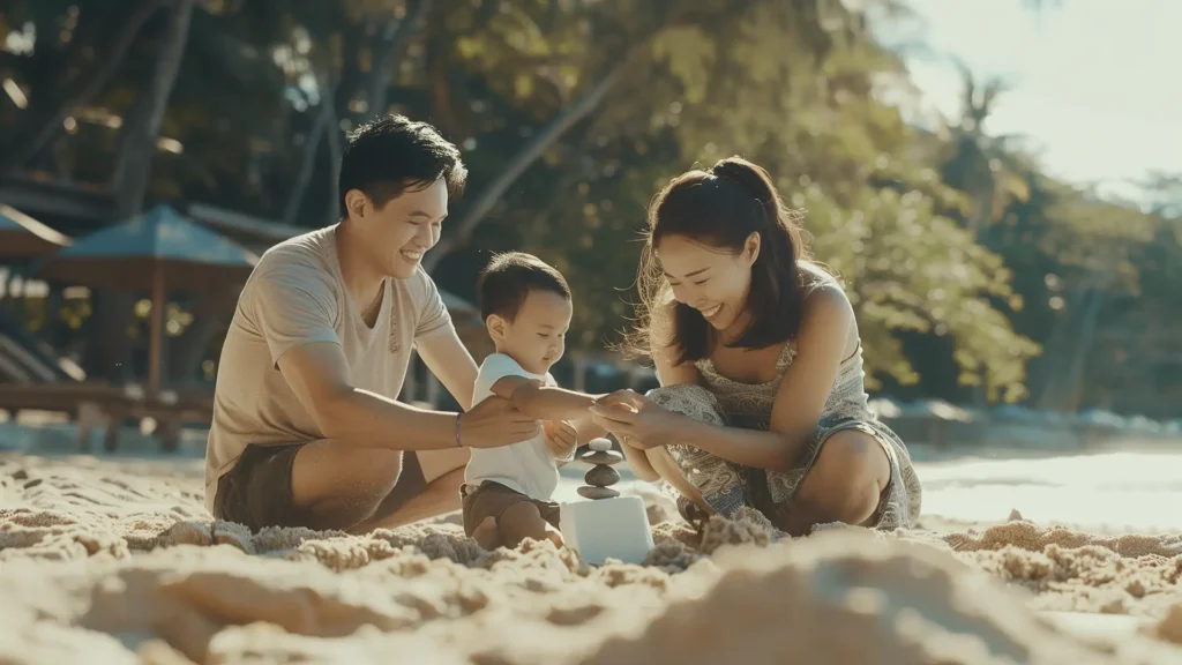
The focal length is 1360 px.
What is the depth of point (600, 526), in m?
3.021
